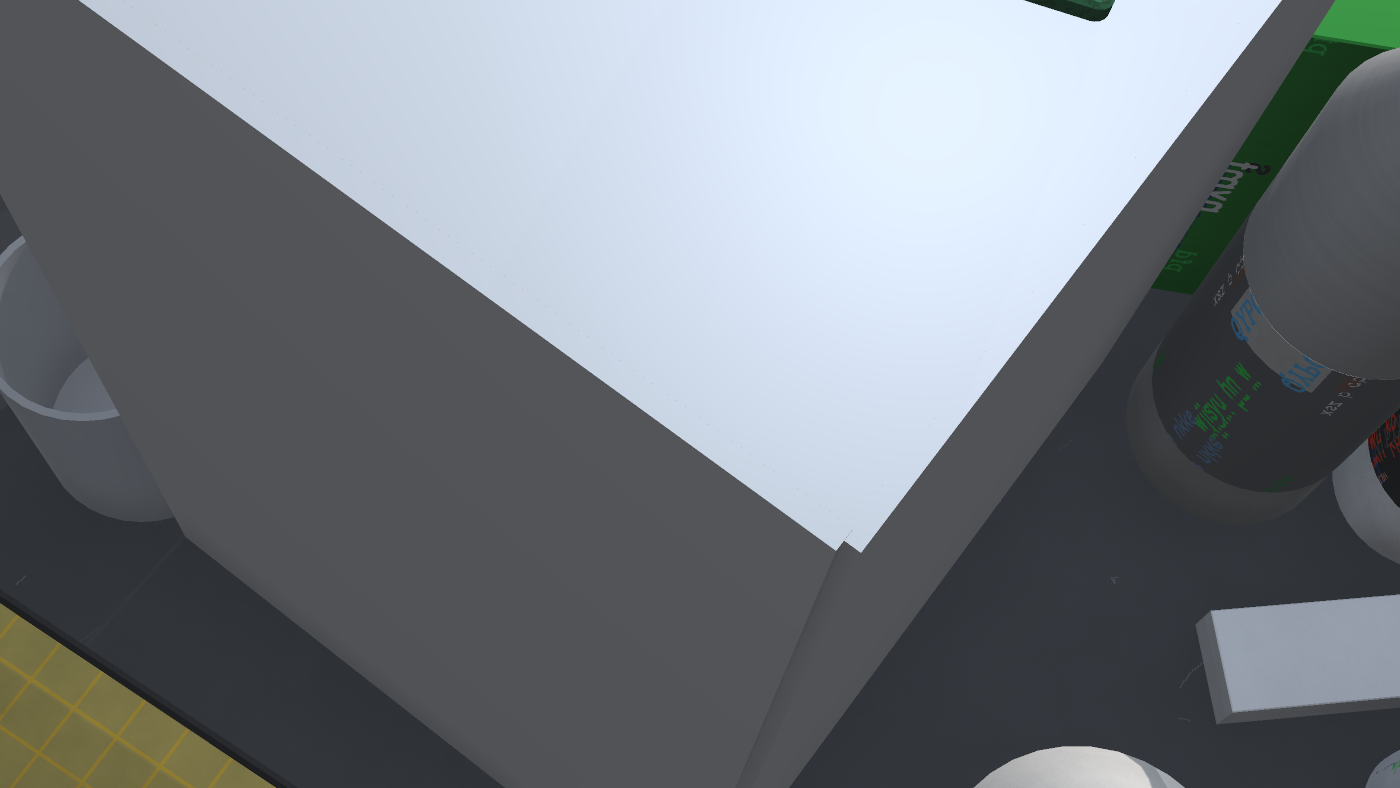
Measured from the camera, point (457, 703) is 0.68 meters away.
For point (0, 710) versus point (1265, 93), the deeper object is point (0, 710).
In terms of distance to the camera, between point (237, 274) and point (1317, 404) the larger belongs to point (1317, 404).
